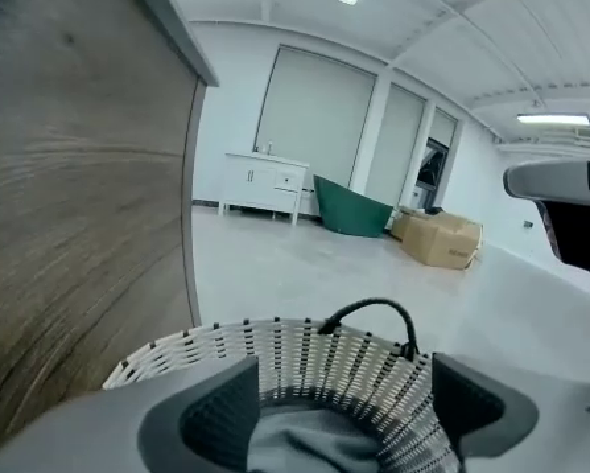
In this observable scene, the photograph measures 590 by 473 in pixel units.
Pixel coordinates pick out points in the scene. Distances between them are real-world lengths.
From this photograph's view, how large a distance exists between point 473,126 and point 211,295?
4811mm

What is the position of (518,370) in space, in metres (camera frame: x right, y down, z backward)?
(1.094, 0.671, -0.465)

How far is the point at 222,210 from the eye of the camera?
2525 mm

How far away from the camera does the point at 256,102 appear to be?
2640 mm

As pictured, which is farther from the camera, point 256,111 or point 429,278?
point 256,111

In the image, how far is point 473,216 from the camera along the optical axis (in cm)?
320.4

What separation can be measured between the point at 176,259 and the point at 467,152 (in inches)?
180.84

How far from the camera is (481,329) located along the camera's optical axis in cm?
80.1

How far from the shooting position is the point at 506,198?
106.29 inches

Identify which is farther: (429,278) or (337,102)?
(337,102)

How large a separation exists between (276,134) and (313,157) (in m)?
0.64

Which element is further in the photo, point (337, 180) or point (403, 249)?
point (337, 180)

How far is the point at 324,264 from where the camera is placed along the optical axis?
4.931 ft

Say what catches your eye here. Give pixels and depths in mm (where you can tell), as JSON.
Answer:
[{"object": "grey cloth", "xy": [309, 453]}, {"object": "white sideboard", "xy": [264, 181], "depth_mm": 2447}, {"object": "basket", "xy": [250, 337]}]

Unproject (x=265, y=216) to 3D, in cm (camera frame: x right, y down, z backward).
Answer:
(-40.7, -28.7, -286.2)

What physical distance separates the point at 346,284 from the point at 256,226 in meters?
1.35

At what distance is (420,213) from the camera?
2.48m

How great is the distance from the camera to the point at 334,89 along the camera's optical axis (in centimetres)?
269.0
